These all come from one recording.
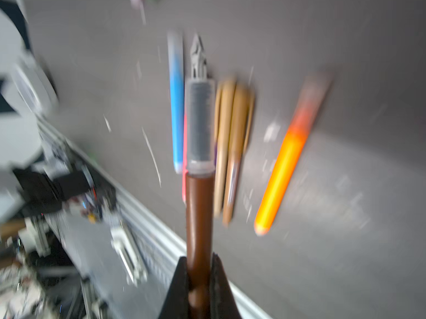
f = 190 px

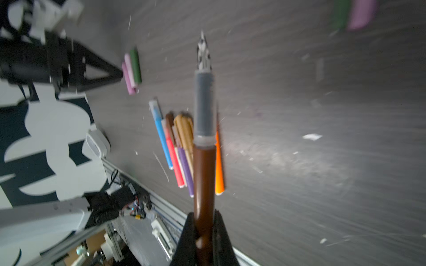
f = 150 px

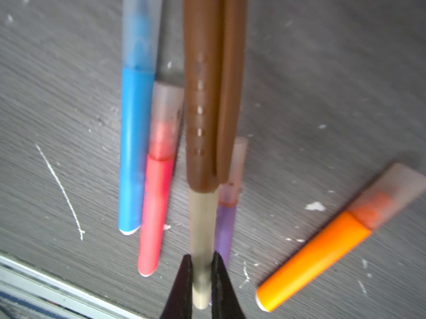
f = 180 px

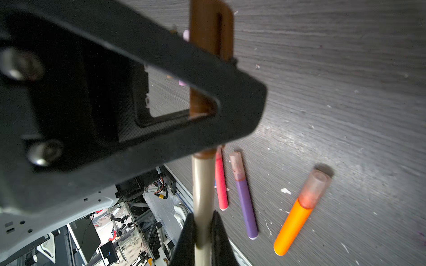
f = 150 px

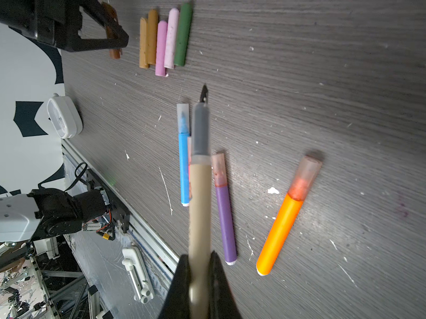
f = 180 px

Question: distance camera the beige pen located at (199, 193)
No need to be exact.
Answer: About 3 in.

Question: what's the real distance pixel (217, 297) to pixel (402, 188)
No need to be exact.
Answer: About 6 in.

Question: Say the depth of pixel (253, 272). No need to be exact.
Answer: About 9 in.

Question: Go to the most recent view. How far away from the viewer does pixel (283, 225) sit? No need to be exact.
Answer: About 7 in.

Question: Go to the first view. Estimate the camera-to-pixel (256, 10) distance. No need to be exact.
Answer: About 6 in.

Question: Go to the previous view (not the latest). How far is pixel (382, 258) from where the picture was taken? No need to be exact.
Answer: About 5 in.

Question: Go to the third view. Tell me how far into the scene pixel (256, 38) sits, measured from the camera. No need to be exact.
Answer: About 3 in.

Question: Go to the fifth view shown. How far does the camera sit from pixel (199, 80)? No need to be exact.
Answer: About 8 in.

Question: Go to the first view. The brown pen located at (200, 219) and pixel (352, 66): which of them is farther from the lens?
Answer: Pixel (352, 66).

